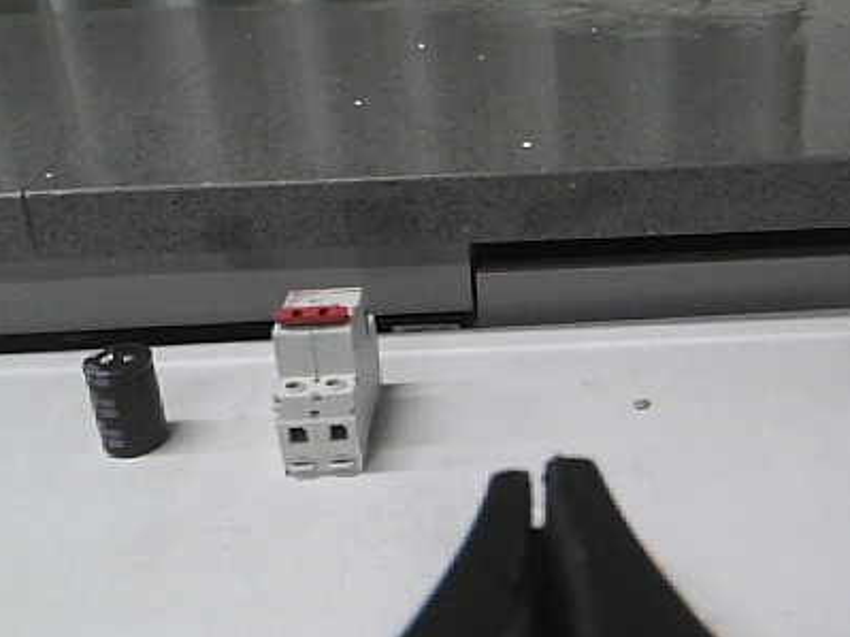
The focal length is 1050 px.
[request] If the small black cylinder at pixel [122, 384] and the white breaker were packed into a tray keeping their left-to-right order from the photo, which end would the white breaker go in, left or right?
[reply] Right
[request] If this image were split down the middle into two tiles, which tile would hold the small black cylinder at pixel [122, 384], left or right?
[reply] Left
